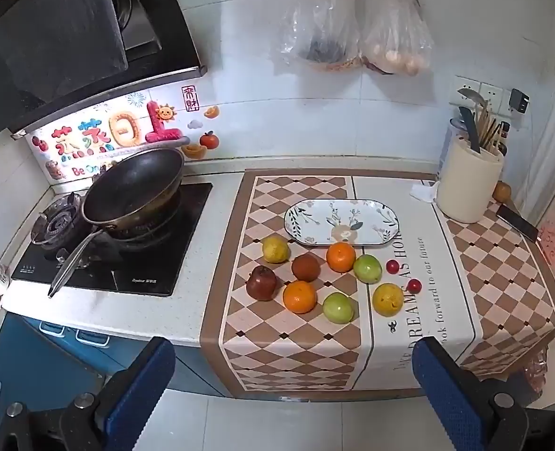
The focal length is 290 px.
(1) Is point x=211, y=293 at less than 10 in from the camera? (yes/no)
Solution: no
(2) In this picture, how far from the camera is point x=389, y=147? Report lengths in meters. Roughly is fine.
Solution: about 0.82 m
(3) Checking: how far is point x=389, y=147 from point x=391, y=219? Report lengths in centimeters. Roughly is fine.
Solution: about 27 cm
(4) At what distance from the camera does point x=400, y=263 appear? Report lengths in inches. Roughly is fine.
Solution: about 24 in
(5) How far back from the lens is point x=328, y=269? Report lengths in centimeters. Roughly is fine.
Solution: about 61 cm
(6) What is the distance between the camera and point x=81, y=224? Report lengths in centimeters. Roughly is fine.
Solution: about 81 cm
